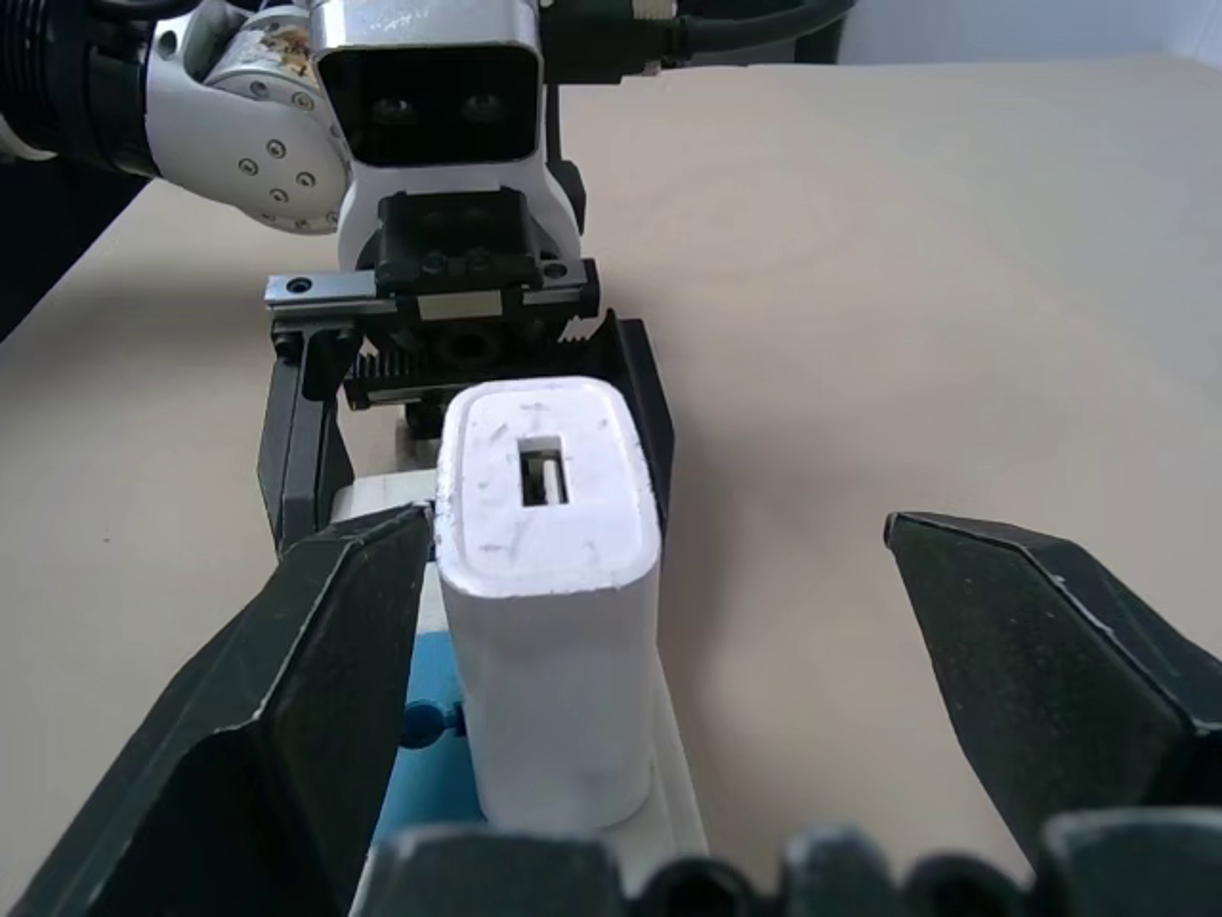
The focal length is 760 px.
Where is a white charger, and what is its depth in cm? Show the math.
Position in the image: (548, 593)
Opposite edges: (445, 604), (655, 604)
Size in pixels = 655 − 445 = 210 px
Actual size ≈ 2.4 cm
Depth = focal length × actual size ÷ size in pixels = 760 × 2.4 ÷ 210 = 8.7 cm
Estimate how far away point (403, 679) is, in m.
0.097
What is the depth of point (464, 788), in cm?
10.9
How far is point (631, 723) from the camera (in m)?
0.097
